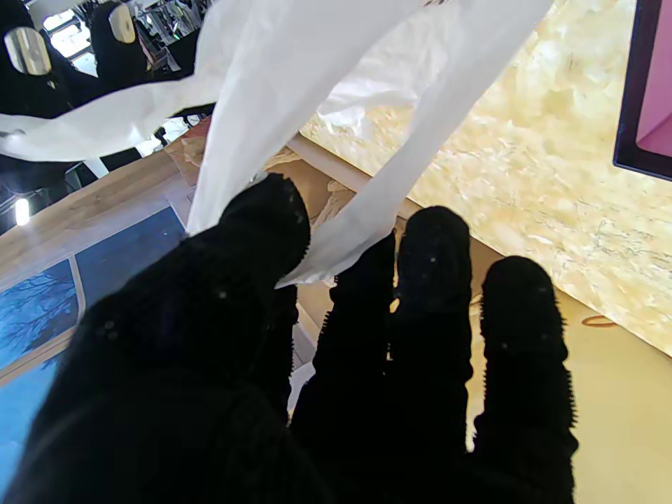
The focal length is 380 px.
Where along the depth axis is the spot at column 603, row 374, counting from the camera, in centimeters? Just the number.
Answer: 37.6
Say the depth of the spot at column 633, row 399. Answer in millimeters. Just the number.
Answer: 358
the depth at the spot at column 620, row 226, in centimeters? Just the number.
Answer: 32.4
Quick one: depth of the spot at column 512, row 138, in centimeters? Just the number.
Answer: 36.1
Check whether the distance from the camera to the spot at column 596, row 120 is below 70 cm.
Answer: Yes.
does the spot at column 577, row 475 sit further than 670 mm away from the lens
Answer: No.
